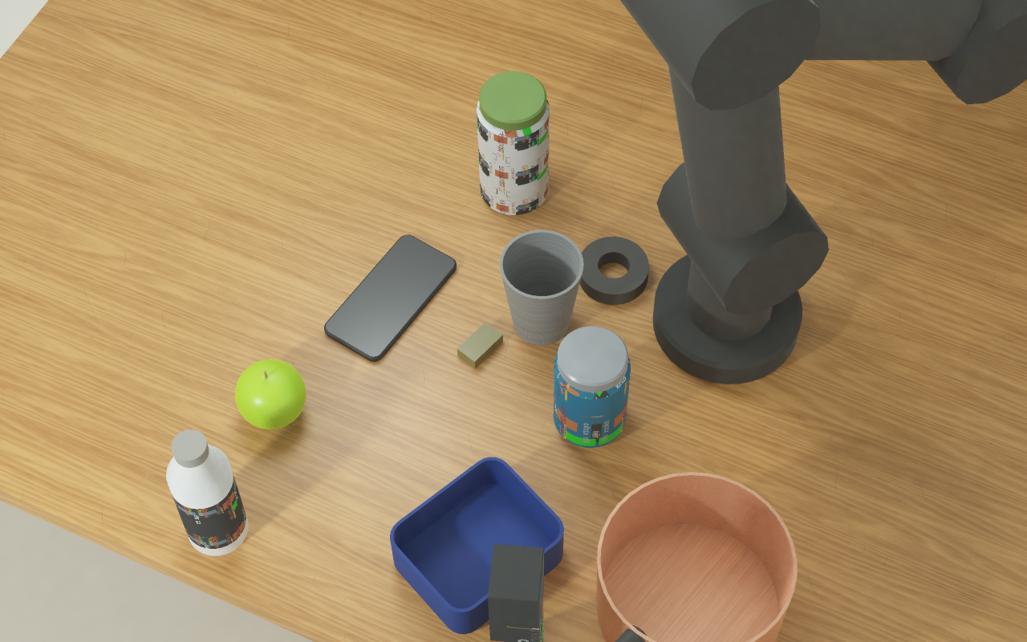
**Question:** The phone near [390, 298] — depth?
**Answer:** 1.72 m

**Question:** does the surface at [783, 631] exceed 0.8 m in distance from the camera
Return a boolean.
**Answer:** true

**Question:** How far away from the viewer does the surface at [650, 157] sit?
**Answer:** 1.82 m

**Question:** Depth-wise, which is further back, the block near [480, 345] or the surface at [632, 627]?
**Answer:** the block near [480, 345]

**Question:** Distance from the jar near [591, 387] to the phone near [390, 298]?
**Answer:** 0.28 m

**Question:** How far into the scene is the jar near [591, 387], counting from the camera?
**Answer:** 1.54 m

**Question:** What distance separates the surface at [927, 188] from the camera?
**Answer:** 1.80 m

